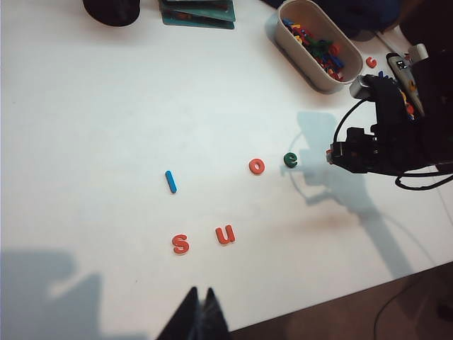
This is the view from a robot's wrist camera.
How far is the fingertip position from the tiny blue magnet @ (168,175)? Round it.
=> 14 in.
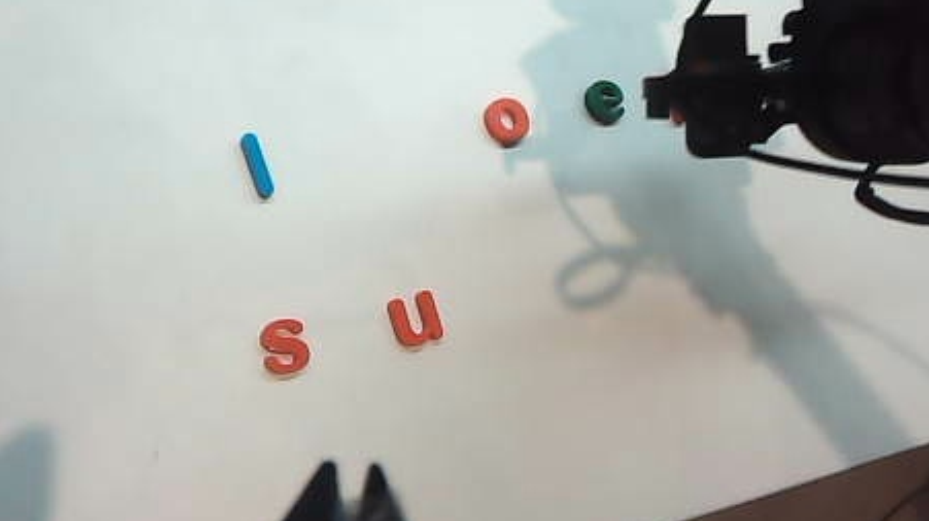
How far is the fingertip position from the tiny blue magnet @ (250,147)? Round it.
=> 14 in.
